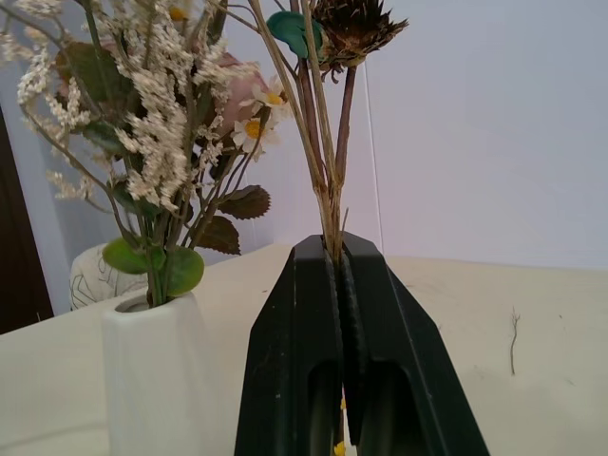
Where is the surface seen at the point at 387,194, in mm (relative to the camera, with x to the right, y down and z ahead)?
(181, -64, 753)

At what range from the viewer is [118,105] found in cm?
15.1

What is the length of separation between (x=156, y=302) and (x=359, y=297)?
0.150 meters

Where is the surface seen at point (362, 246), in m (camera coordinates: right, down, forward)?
(0.014, 0.004, 0.082)

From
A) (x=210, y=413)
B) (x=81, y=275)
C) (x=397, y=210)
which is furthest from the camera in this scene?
(x=81, y=275)

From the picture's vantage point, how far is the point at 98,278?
0.973 meters

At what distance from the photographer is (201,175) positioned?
17.0 centimetres

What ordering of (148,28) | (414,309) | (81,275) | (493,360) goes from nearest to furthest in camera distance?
1. (414,309)
2. (148,28)
3. (493,360)
4. (81,275)

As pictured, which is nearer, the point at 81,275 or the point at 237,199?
the point at 237,199

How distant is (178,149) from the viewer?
15.4 cm

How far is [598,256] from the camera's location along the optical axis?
1.750 ft

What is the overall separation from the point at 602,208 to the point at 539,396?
357 millimetres

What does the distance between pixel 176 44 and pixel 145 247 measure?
9.1 cm

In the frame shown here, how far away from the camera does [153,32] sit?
141mm

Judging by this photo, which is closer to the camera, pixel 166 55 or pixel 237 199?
pixel 166 55

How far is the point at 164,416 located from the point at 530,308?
1.481ft

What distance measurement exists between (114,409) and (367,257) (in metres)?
0.172

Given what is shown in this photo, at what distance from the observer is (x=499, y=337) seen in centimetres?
40.1

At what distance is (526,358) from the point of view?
356 mm

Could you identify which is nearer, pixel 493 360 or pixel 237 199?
pixel 237 199

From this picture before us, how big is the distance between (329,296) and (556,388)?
34.1cm

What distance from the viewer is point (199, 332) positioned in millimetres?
191

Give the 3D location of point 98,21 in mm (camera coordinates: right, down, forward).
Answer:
(-78, -80, 145)
